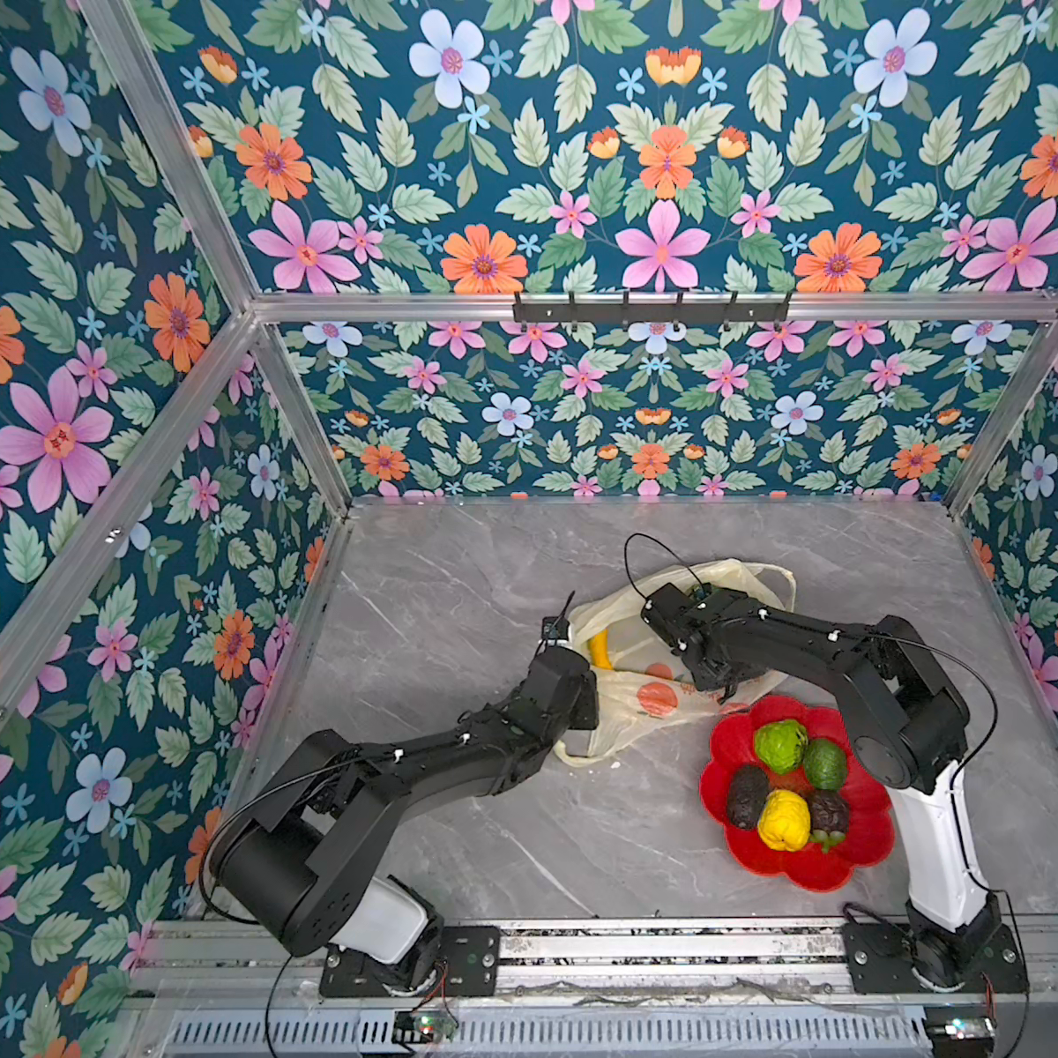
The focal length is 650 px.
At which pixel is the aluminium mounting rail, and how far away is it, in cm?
(168, 958), 76.8 cm
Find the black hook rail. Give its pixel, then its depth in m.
(623, 314), 0.926 m
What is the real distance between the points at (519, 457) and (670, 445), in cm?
27.9
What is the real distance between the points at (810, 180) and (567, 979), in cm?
102.1
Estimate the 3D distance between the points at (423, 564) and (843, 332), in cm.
79.7
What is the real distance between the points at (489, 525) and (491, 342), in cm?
33.7
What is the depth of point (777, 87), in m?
0.75
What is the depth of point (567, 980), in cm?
74.5
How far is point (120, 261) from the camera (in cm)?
73.3
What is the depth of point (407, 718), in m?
0.96
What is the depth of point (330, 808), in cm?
50.1
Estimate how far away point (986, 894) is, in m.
0.65
